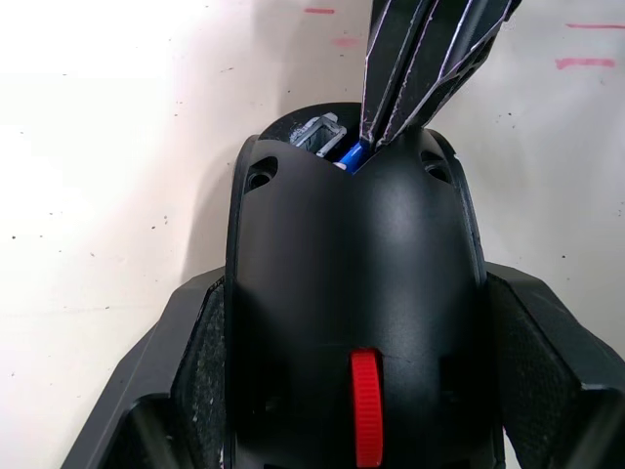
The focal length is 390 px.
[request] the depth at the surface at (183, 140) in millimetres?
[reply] Its depth is about 130 mm.
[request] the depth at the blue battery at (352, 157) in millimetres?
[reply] Its depth is about 89 mm.
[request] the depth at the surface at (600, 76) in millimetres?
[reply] Its depth is about 140 mm.
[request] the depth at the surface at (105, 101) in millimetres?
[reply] Its depth is about 138 mm.
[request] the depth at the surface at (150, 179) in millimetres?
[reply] Its depth is about 123 mm.
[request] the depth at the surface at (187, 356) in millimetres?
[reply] Its depth is about 61 mm.
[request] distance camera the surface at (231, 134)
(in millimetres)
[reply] I'd say 130 mm.
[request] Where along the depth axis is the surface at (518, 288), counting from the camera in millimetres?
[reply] Approximately 75 mm.
